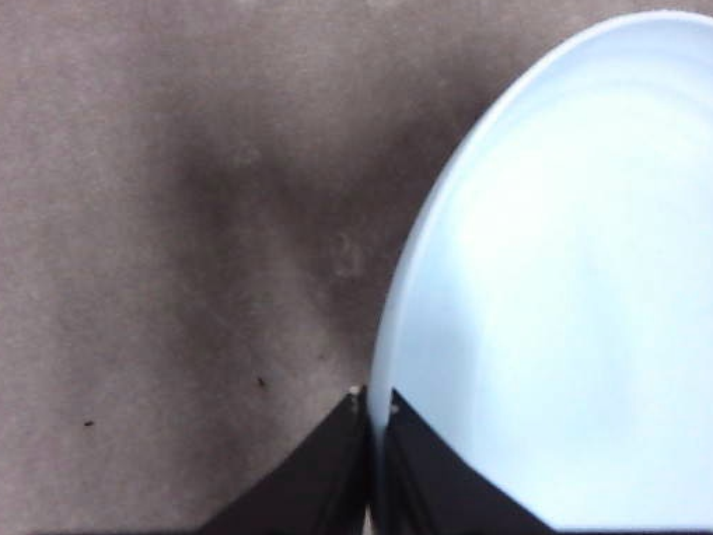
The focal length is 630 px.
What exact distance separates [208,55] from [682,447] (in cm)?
27.6

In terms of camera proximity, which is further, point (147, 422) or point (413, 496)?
point (147, 422)

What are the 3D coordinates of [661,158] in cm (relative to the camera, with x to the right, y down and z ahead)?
(9.2, -3.3, 19.2)

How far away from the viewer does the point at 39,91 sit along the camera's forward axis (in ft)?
1.041

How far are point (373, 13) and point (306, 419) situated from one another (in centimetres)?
21.4

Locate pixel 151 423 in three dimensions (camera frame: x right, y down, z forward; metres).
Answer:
(-0.089, 0.068, 0.278)

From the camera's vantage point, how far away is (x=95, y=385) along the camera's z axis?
281mm

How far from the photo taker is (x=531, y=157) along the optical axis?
0.170 metres

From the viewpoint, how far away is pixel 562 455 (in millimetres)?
175

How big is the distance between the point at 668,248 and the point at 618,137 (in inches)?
1.56

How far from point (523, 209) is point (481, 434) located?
0.198ft

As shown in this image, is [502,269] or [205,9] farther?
[205,9]

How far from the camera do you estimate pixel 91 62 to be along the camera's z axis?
1.062 feet

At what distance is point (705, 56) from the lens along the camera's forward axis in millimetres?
182

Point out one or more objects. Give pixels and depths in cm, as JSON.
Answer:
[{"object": "plate", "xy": [615, 266], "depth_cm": 18.6}]

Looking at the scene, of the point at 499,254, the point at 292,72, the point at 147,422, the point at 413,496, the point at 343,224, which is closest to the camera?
the point at 413,496

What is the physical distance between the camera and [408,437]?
0.343ft

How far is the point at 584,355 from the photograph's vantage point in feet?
0.593
